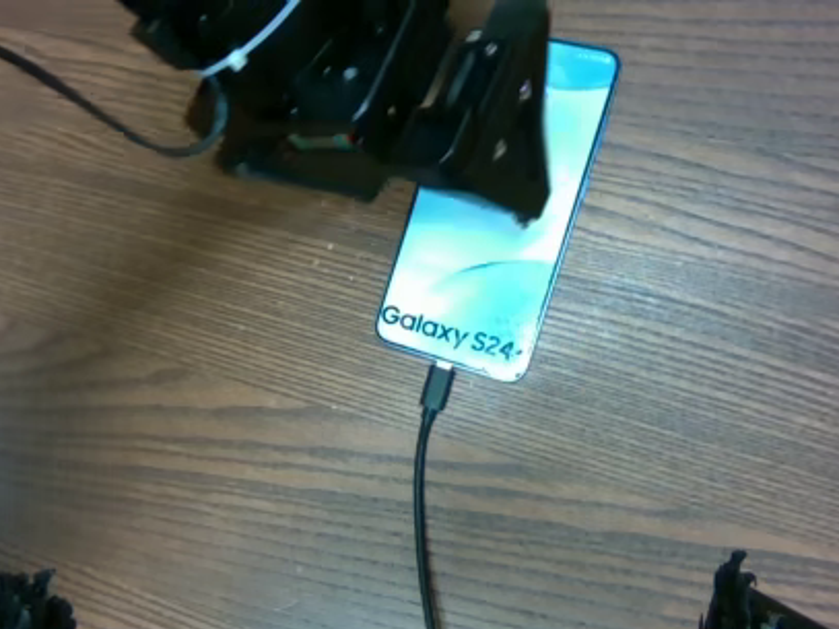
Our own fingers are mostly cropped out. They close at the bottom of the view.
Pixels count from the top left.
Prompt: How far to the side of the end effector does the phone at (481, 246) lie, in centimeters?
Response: 4.5 to the right

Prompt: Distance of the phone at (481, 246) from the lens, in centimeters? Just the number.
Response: 31.3

